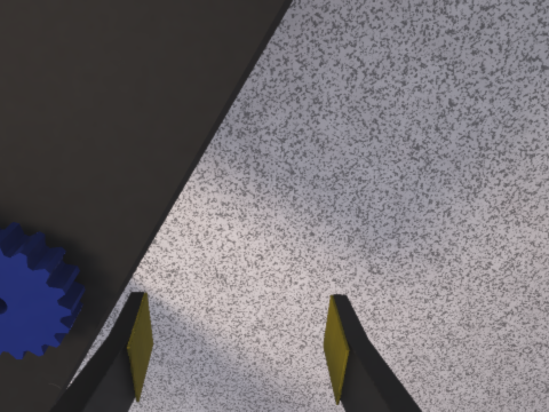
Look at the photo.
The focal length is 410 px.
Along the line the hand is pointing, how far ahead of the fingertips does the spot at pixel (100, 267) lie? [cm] About 1.7 cm.
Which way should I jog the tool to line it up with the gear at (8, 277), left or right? Left.
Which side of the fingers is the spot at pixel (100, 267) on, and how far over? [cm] 4.9 cm left.
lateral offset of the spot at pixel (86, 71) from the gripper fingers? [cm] 4.2 cm left.
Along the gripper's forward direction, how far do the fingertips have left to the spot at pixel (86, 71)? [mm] About 17 mm.
